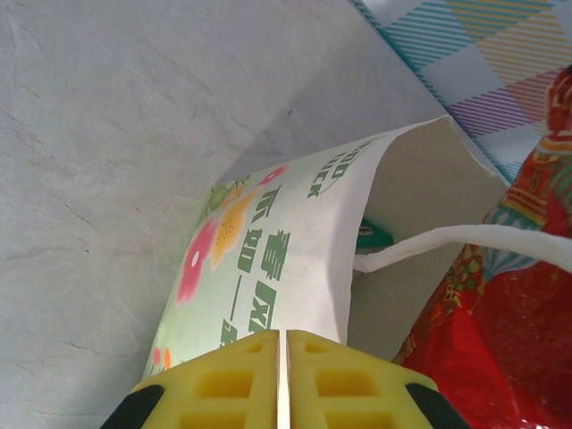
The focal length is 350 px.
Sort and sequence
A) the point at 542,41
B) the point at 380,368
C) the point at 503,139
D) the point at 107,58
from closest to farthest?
the point at 380,368
the point at 107,58
the point at 542,41
the point at 503,139

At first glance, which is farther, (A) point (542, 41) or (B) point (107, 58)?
(A) point (542, 41)

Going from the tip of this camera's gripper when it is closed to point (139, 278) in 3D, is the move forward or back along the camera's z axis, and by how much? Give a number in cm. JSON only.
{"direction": "forward", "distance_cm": 22.2}

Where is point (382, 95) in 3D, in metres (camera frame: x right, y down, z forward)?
(0.140, -0.167, 0.485)

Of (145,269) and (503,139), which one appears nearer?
(145,269)

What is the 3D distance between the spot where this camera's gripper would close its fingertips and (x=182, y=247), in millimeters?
261

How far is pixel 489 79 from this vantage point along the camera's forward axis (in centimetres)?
50.5

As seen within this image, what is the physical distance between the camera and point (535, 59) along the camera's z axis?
0.453m

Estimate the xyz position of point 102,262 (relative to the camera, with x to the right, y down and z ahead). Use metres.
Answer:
(-0.153, 0.040, 0.299)

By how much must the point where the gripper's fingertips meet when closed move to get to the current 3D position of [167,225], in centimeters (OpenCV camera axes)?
(-10.7, -2.6, 23.6)

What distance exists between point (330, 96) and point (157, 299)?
12.12 inches

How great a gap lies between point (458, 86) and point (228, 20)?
1.214 ft

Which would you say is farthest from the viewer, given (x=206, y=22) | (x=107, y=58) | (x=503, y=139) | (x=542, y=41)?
(x=503, y=139)

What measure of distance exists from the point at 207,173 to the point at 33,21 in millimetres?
184

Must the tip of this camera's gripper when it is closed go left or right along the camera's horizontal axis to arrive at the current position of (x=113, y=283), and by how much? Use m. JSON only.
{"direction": "left", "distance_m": 0.146}

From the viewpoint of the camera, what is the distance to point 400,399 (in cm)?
5.8

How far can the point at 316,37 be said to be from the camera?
1.407 feet

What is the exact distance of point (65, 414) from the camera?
28.2 centimetres

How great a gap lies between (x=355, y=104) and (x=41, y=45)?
340 mm

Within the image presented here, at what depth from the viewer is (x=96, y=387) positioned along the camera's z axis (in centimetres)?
29.4

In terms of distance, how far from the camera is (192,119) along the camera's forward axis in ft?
1.130

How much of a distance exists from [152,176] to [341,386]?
0.962 feet

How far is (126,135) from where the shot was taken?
313 mm

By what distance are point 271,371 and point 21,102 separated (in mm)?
312

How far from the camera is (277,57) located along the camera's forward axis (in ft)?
1.306

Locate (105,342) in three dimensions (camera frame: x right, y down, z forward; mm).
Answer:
(-151, 109, 298)

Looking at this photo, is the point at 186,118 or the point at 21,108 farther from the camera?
the point at 186,118
